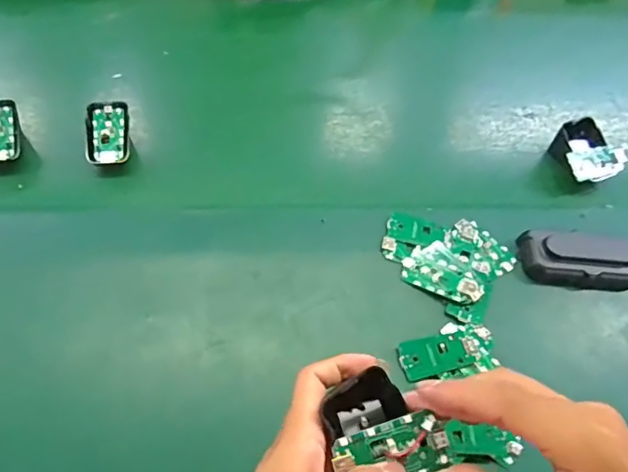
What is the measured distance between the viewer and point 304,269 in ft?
1.634

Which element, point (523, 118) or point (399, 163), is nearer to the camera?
point (523, 118)

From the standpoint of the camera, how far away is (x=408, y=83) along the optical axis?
0.923 m

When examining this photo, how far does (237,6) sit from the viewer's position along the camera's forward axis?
76.0 cm

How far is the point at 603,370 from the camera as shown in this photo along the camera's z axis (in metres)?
0.483

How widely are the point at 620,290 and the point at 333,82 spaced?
54.6 cm

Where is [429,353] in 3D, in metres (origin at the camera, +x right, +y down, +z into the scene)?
(0.096, 0.100, 0.455)

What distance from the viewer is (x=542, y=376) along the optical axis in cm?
48.4

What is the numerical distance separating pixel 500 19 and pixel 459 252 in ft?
1.756

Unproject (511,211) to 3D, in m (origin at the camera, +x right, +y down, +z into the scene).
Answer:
(0.219, -0.027, 0.609)

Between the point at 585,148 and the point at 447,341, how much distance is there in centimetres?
28.4

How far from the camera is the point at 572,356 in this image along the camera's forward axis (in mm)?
487

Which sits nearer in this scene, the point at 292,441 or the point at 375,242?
the point at 292,441

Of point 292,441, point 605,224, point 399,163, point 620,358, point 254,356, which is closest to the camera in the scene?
point 292,441

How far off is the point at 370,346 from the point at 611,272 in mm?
240

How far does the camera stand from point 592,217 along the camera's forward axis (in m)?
0.577

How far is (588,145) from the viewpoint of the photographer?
1.943 feet

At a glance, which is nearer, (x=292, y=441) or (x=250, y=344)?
(x=292, y=441)

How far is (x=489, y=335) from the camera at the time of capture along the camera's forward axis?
47.4 centimetres

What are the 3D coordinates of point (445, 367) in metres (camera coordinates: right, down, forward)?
(0.109, 0.110, 0.451)

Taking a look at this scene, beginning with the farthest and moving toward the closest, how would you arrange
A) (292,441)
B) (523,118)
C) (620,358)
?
(523,118) → (620,358) → (292,441)

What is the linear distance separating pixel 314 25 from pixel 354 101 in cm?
14.8

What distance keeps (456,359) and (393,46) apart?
0.598 metres
